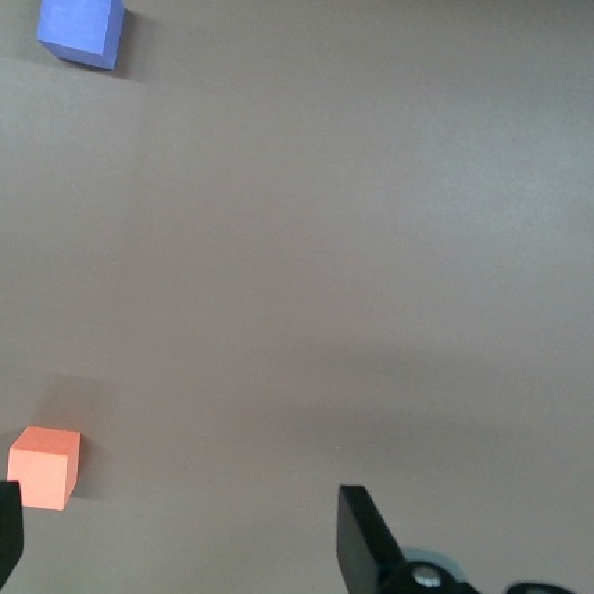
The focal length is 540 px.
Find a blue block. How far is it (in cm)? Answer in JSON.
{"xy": [82, 9], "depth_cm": 47.3}
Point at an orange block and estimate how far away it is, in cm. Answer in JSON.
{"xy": [42, 464], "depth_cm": 55.0}
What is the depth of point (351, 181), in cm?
56.3
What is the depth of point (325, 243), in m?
0.575
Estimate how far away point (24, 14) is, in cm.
52.3
